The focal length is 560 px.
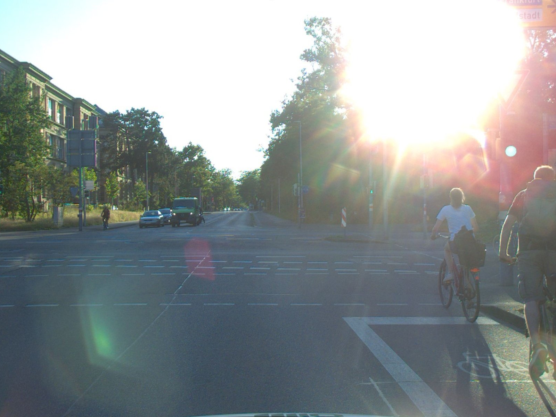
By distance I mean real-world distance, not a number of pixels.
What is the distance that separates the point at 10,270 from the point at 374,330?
10.6 meters

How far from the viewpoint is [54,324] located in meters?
7.47

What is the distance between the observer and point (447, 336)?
22.4 feet

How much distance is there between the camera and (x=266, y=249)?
790 inches

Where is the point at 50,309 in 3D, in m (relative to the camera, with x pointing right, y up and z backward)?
(-3.43, -1.46, -8.41)

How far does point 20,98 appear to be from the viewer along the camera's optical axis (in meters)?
46.3

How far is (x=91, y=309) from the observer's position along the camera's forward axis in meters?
8.43

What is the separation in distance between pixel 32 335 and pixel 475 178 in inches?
1549

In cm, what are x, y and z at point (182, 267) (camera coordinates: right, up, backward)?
(-245, -143, -1437)

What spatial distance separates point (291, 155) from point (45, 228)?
2307cm

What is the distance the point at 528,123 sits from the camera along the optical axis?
3861cm

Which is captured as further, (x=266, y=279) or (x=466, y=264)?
(x=266, y=279)

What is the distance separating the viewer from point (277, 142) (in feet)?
175

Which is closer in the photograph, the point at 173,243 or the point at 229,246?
the point at 229,246

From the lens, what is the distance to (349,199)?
46350mm

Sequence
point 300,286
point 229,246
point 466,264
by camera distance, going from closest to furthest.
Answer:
1. point 466,264
2. point 300,286
3. point 229,246

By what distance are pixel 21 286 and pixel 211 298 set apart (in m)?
4.19

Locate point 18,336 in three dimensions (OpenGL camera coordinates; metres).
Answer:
(-3.10, -1.46, -6.66)

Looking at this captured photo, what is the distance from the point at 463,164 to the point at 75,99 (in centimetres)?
5719

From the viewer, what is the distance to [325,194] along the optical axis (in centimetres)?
4743

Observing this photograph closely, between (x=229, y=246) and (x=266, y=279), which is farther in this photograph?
(x=229, y=246)

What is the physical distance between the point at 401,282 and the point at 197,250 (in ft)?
31.5

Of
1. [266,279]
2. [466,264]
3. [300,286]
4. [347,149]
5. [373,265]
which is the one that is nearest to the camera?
[466,264]
